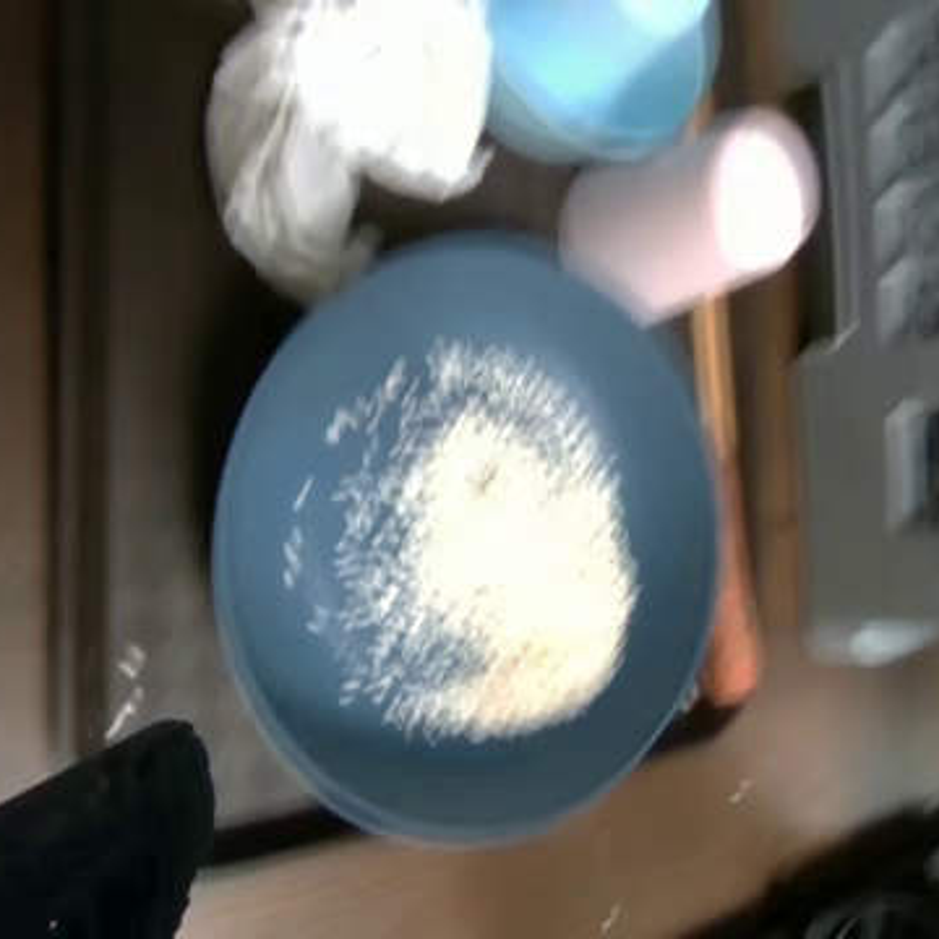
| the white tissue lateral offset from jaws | 79 mm left |
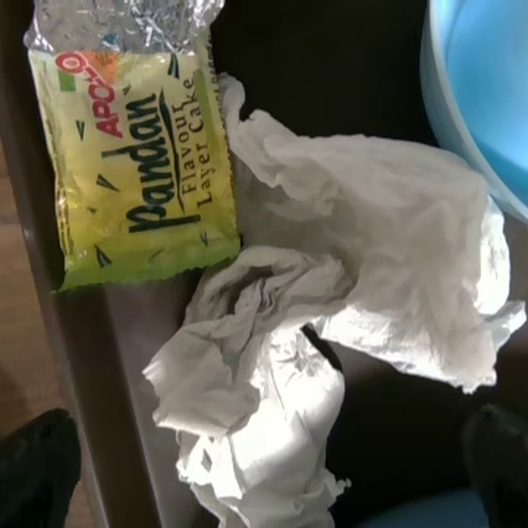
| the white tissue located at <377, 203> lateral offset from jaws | 27 mm right |
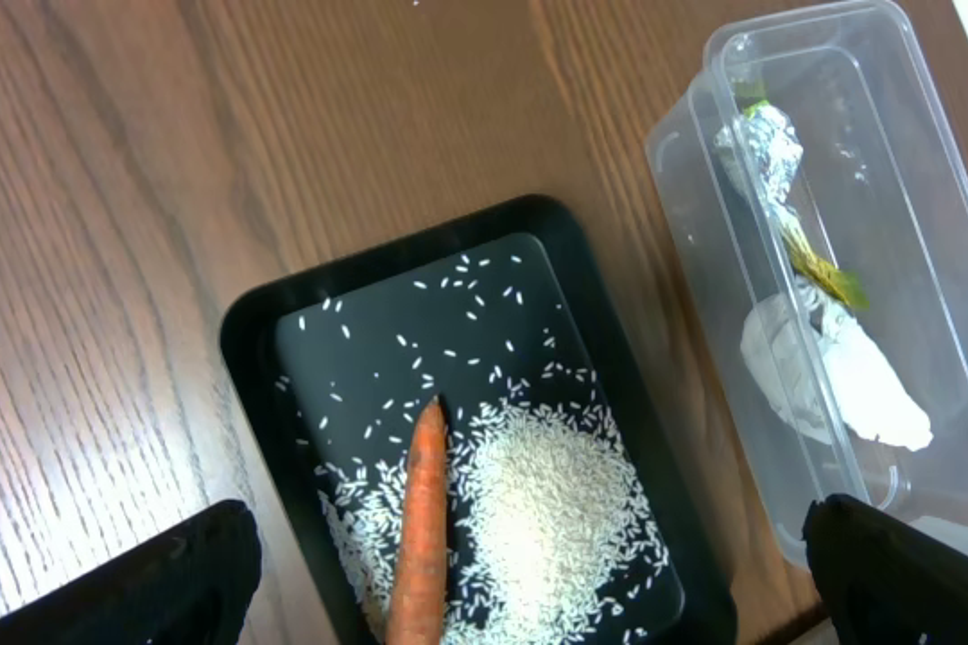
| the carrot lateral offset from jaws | 53 mm left |
